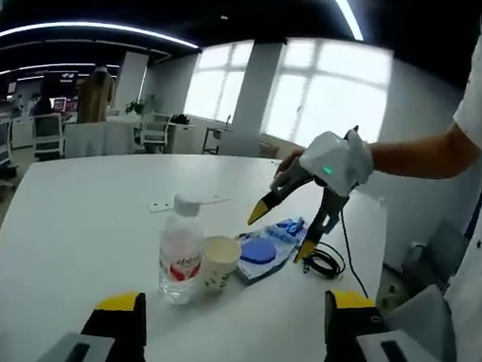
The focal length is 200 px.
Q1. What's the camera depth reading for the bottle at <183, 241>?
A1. About 231 mm.

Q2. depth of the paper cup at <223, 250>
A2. It's roughly 314 mm from the lens.

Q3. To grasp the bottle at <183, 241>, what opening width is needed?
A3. My estimate is 54 mm.

